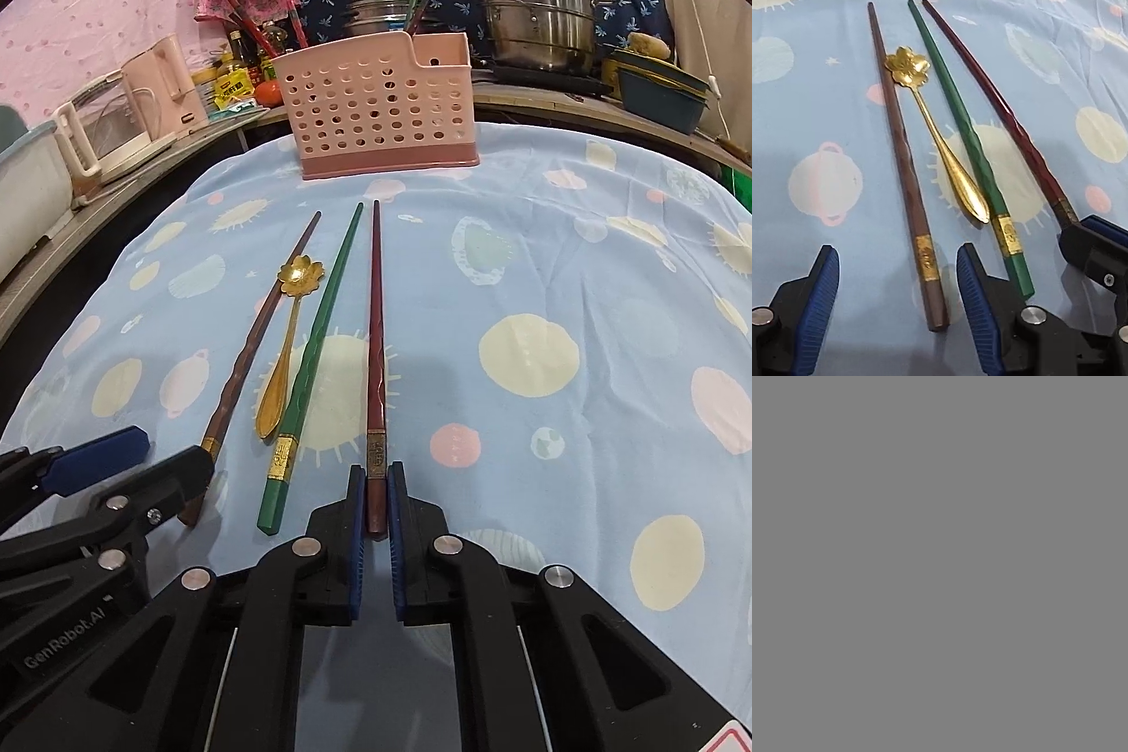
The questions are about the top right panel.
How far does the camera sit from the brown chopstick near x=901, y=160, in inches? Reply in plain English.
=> The depth of the brown chopstick near x=901, y=160 is 6.5 inches.
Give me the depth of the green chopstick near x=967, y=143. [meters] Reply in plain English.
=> The green chopstick near x=967, y=143 appears at a camera distance of 0.178 meters.
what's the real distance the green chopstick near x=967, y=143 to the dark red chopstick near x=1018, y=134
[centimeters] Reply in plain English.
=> Measured point to point, the green chopstick near x=967, y=143 and the dark red chopstick near x=1018, y=134 are 3.4 centimeters apart.
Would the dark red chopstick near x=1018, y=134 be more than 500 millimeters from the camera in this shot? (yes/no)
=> No.
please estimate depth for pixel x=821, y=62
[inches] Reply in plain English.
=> From the viewpoint of this photo, pixel x=821, y=62 is 7.6 inches away.
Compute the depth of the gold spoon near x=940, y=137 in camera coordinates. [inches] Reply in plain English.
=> The camera sees the gold spoon near x=940, y=137 at a depth of 7.0 inches.
